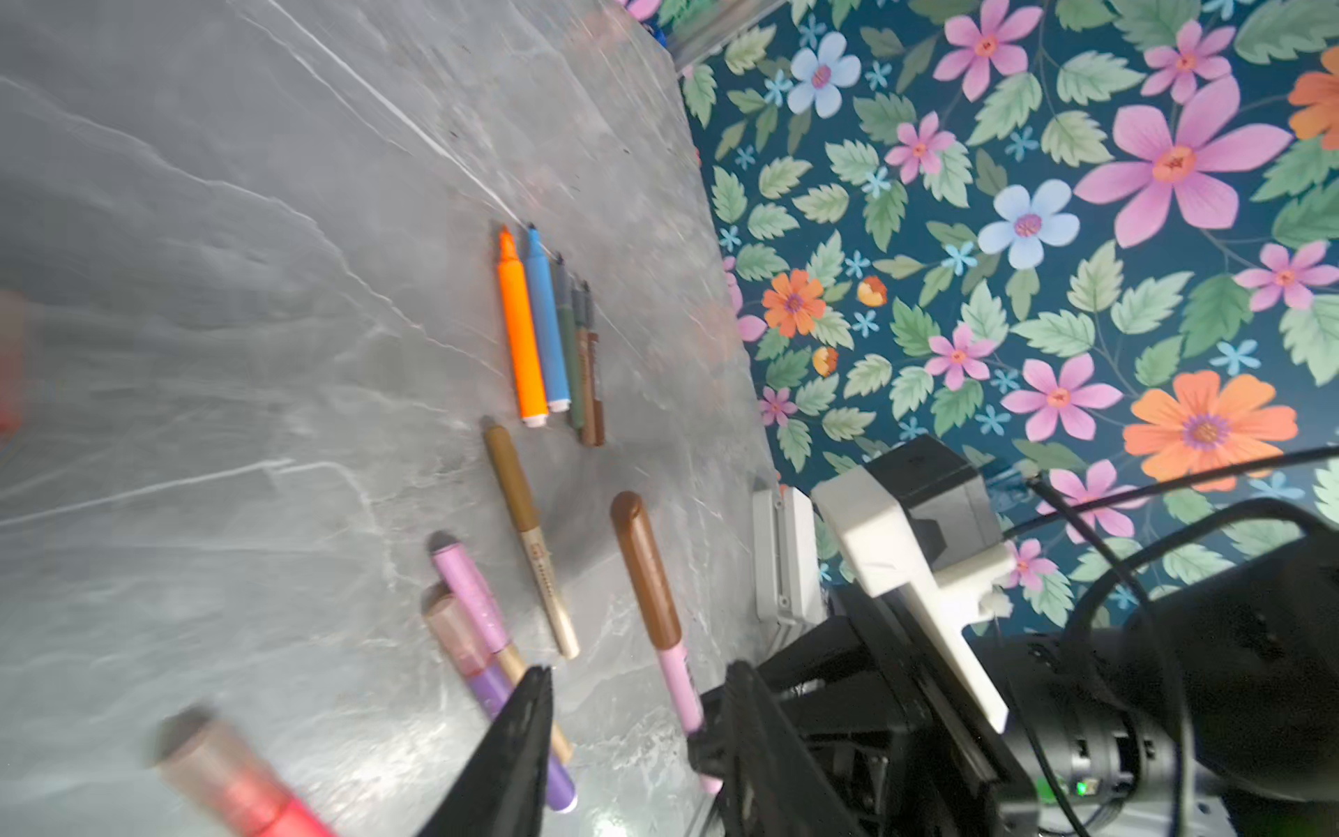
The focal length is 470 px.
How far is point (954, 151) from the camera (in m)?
0.555
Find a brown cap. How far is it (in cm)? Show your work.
Pixel: (647, 572)
Opposite edges: (622, 493), (669, 648)
Size in pixels = √((669 − 622)² + (648 − 493)²) = 162 px
Physical size ≈ 5.8 cm
Depth = focal length × physical size ÷ size in pixels = 470 × 5.8 ÷ 162 = 16.8 cm
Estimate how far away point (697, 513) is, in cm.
45.7
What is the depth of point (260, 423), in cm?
18.2
